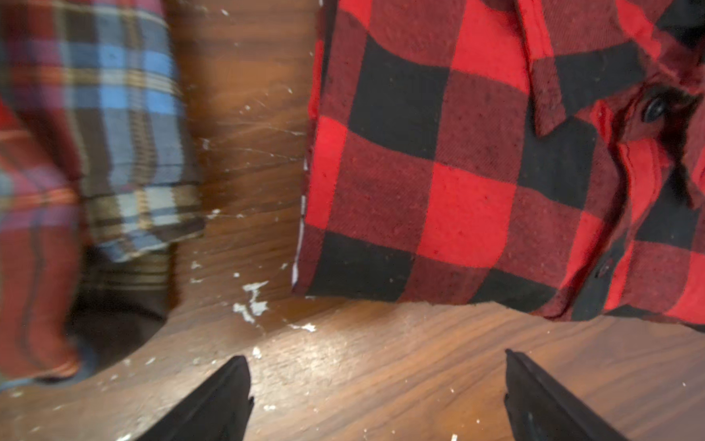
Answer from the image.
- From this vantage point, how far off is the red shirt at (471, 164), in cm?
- 12.4cm.
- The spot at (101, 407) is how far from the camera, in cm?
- 12.1cm.
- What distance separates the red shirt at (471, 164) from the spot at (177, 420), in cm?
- 13.2cm.
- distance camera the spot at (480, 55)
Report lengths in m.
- 0.125m.
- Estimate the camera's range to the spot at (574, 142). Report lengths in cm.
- 13.8cm.
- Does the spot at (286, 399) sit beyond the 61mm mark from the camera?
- Yes.
